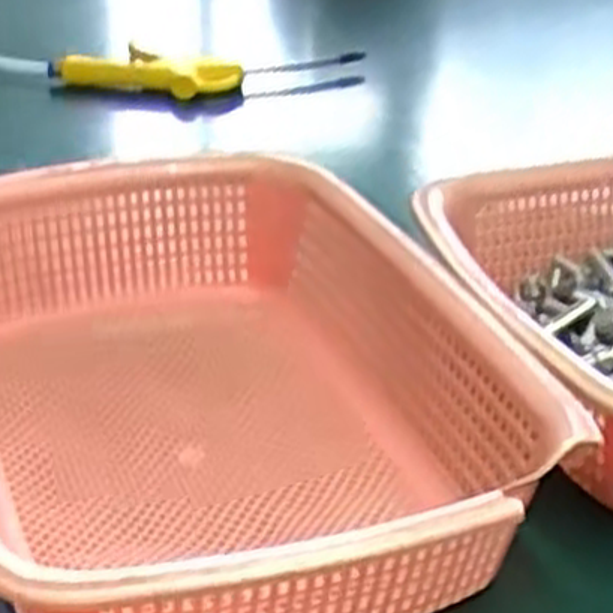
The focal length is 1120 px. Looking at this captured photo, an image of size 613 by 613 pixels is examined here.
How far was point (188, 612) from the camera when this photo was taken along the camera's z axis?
335 millimetres

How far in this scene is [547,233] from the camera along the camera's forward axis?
0.584 metres

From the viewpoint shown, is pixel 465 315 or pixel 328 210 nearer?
pixel 465 315

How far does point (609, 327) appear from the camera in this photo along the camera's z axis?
1.597ft

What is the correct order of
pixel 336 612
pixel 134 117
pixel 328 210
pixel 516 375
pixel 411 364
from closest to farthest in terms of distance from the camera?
pixel 336 612
pixel 516 375
pixel 411 364
pixel 328 210
pixel 134 117

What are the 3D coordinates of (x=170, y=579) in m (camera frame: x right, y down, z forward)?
(-0.038, 0.076, 0.307)

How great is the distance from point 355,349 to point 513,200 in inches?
4.96

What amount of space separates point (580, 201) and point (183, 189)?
7.83 inches

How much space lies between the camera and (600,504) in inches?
17.81

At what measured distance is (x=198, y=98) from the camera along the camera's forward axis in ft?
2.706

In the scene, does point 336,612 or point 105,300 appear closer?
point 336,612

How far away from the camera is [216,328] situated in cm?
57.7

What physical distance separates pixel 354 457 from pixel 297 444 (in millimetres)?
29

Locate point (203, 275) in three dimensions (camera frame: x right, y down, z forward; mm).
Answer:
(-54, -16, 584)

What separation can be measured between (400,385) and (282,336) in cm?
9.2

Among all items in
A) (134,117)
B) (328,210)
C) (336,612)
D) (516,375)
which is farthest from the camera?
(134,117)

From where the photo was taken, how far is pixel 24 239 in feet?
1.820

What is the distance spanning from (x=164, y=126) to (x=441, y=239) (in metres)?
0.464

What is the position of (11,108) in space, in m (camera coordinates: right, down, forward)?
(-0.241, -0.161, 0.920)

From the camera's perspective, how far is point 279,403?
0.520m

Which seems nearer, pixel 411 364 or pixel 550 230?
pixel 411 364

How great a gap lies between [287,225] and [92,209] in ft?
0.318

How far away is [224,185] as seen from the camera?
1.851ft
